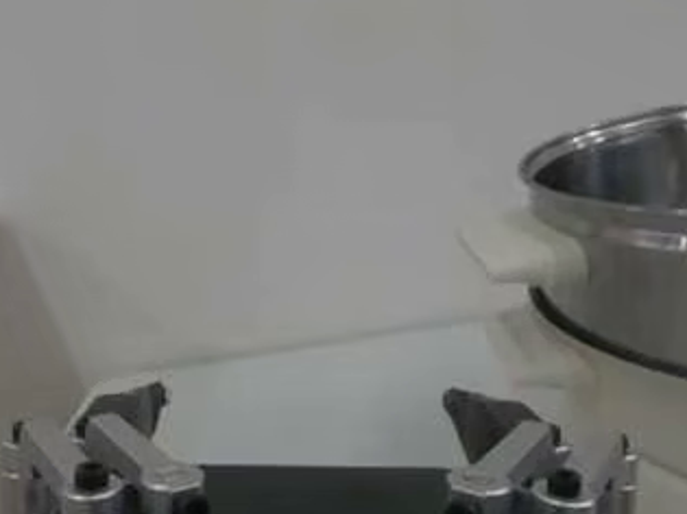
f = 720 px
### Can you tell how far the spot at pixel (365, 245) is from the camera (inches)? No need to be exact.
30 in

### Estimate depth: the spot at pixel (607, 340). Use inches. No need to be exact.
14 in

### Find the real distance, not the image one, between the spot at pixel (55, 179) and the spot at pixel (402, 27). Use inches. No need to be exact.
15 in

